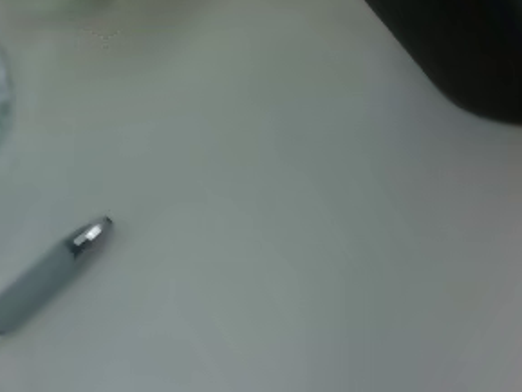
<question>How far away from the viewer does the point at (x=513, y=103) sit?</question>
<answer>about 29.6 cm</answer>
<question>How far away from the viewer does the point at (x=384, y=145) sit?</question>
<answer>about 32.6 cm</answer>
<question>How far away from the viewer does the point at (x=269, y=389) sit?</question>
<answer>about 31.6 cm</answer>
<question>How far away from the viewer does the point at (x=235, y=166) sit?</question>
<answer>about 34.9 cm</answer>
<question>How far away from the viewer does the point at (x=87, y=237) sit?</question>
<answer>about 36.0 cm</answer>
<question>How far away from the viewer does the point at (x=44, y=45) sit?</question>
<answer>about 40.8 cm</answer>
